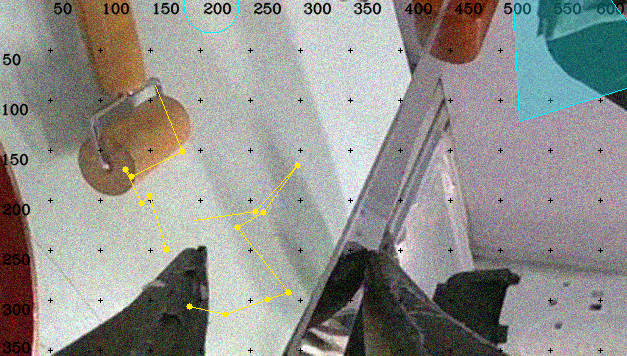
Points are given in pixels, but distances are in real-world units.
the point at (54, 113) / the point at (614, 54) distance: 0.240 m
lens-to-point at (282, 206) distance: 0.518 m
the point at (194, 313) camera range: 0.117 m
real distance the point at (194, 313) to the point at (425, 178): 0.663 m
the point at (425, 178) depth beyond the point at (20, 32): 0.454 m
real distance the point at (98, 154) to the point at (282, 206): 0.213 m
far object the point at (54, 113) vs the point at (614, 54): The point at (54, 113)
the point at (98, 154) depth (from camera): 0.320 m
